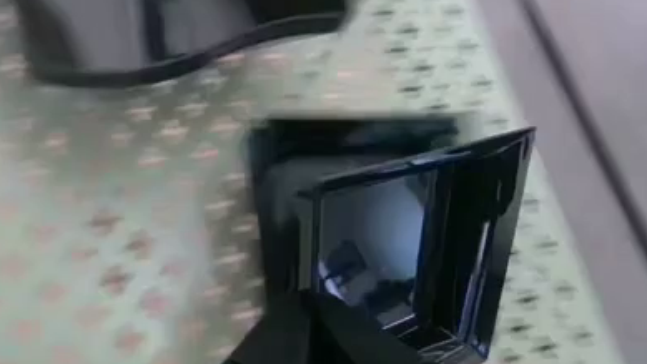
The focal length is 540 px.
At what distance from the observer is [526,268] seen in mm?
191

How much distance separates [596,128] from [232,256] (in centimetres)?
200.0

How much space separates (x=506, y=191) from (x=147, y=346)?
9.4 centimetres

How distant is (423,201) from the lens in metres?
0.131

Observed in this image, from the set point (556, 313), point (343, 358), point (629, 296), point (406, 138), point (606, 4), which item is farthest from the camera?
point (606, 4)

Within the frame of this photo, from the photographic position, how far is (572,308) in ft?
0.632

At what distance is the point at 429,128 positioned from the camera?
15.3cm

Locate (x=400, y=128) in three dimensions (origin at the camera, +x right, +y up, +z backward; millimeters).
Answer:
(20, 14, -149)

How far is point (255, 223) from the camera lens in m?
0.155

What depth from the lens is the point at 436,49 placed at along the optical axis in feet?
0.700

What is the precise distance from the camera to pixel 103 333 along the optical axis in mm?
127

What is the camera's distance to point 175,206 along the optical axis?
0.147 meters

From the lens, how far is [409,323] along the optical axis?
13.7 cm

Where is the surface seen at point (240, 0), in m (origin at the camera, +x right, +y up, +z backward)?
(-0.023, 0.048, -0.146)

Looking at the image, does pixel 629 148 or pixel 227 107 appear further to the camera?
pixel 629 148

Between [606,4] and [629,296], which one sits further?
[606,4]

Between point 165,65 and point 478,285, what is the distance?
0.300 ft

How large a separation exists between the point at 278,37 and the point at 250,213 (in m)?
0.049

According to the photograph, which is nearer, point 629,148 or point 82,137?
point 82,137

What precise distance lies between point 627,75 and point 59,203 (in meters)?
2.307

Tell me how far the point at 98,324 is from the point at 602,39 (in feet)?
7.629

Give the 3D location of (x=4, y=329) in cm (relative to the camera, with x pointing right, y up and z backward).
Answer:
(-7.5, -3.5, -11.7)

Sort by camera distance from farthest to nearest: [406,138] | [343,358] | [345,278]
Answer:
[406,138]
[345,278]
[343,358]
